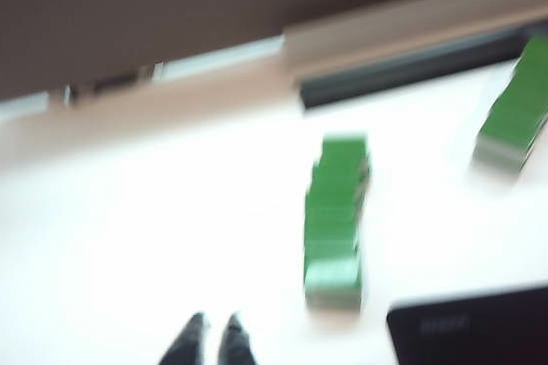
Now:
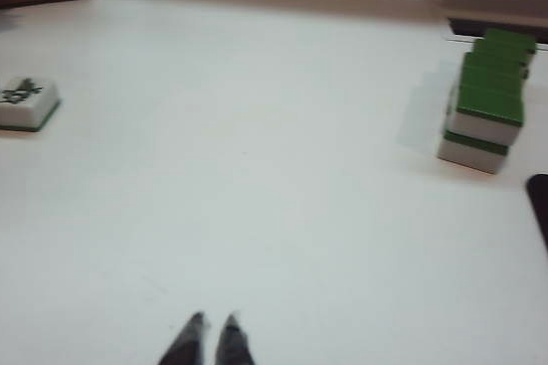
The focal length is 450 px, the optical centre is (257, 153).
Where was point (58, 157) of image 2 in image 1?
out of view
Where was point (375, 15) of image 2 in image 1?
[229, 107]
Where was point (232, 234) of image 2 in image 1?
out of view
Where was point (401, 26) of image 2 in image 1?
[255, 115]
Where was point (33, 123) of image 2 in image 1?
out of view
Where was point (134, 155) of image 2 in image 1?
out of view
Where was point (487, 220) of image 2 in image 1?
out of view
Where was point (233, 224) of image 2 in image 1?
out of view
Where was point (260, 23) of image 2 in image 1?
[124, 170]
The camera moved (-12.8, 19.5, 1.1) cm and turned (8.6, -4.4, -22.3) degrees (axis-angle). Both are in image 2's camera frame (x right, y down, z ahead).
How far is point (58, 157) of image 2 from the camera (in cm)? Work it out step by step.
Same point in image 1: out of view, so can't triangulate
Depth by eye ≈ 31.5 cm
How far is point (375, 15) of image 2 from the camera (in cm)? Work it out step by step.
Same point in image 1: (229, 107)
Lens distortion: small
Without the rotation = (229, 107) rotated by (-8.6, 4.4, 22.3) degrees = (269, 173)
Parallax in y = 173 − 15 = 158 px
Pixels from centre = 173 − 153 = 20 px
Depth = (focal length × move down − pixels from centre × move ahead) / parallax = (450 × 19.5 − 20 × 1.1) / 158 = (8775 − 22) / 158 = 8753 / 158 = 55.4 cm
